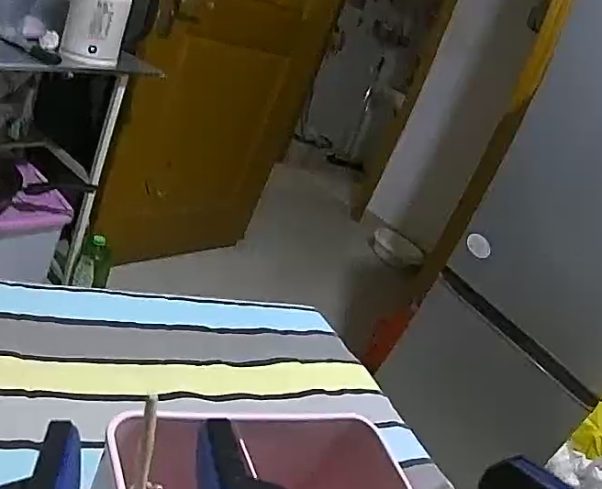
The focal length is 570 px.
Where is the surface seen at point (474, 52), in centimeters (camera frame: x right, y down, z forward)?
(97.9, -100.6, 281.7)

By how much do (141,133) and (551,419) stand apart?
132.0 cm

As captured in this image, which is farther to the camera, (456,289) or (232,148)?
(232,148)

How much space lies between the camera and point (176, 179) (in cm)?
182.2

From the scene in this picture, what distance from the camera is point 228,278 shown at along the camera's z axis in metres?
2.094

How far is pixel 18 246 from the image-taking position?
1.284 metres

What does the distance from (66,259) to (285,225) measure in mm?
1413

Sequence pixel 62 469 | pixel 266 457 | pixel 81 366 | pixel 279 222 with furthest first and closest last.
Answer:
pixel 279 222 > pixel 81 366 > pixel 266 457 > pixel 62 469

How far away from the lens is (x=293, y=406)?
1.633 feet

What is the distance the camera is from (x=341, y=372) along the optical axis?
587 millimetres

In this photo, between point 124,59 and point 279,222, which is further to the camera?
point 279,222

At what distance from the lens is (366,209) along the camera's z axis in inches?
132.10

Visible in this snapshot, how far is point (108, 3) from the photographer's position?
45.17 inches

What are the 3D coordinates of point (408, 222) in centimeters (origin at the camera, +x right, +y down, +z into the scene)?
(62.1, -12.9, 319.0)

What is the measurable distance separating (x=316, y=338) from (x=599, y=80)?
86.3cm

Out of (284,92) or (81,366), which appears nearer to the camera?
(81,366)

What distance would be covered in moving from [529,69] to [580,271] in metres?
0.761

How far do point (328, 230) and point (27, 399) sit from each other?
2.634 metres

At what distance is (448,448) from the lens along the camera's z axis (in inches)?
51.41

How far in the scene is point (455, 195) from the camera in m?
2.986

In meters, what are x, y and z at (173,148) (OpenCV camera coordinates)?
(-0.390, -0.305, 1.729)

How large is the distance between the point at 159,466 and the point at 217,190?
1.864 m

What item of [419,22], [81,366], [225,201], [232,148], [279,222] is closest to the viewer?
[81,366]
